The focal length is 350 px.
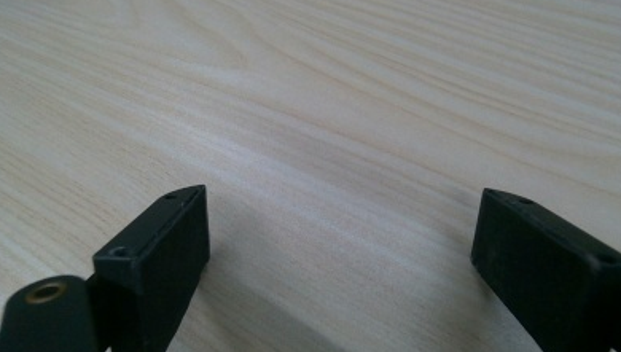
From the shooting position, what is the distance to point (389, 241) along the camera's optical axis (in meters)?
0.11

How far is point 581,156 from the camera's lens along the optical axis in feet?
0.40

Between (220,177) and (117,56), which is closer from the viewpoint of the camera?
(220,177)

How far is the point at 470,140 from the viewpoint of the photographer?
12.4 centimetres

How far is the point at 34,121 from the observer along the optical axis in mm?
127

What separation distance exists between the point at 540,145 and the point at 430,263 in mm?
63

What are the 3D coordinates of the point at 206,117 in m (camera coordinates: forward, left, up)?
(0.128, 0.039, 0.022)

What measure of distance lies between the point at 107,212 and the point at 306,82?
0.09 m

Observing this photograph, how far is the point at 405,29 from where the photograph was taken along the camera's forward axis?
0.15 metres

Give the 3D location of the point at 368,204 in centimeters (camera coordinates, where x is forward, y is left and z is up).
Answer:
(11.2, -1.9, -0.9)

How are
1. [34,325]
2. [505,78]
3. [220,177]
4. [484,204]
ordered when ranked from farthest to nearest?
[505,78]
[220,177]
[484,204]
[34,325]

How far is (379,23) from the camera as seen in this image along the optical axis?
156mm

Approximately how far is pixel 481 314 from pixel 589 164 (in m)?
0.07

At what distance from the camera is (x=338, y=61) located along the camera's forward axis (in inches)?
5.65

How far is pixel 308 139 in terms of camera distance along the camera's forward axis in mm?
124

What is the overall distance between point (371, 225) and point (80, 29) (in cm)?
15.2

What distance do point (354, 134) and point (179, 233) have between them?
74mm

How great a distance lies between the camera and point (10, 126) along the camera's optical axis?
0.411ft

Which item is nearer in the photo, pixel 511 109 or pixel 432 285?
pixel 432 285

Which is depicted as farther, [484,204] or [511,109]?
[511,109]

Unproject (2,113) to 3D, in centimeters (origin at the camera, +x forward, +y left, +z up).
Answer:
(12.8, 11.6, 2.3)

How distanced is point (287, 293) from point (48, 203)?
83 mm

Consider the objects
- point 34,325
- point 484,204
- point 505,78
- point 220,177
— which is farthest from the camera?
point 505,78
